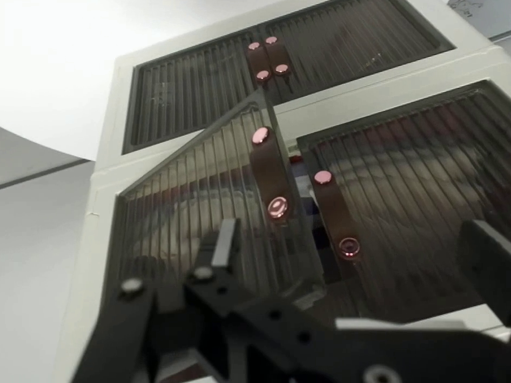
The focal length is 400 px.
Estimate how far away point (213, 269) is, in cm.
11.7
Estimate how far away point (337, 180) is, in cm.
36.8
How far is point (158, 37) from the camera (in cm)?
63.1
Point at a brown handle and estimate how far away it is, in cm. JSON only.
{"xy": [336, 216], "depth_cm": 32.8}
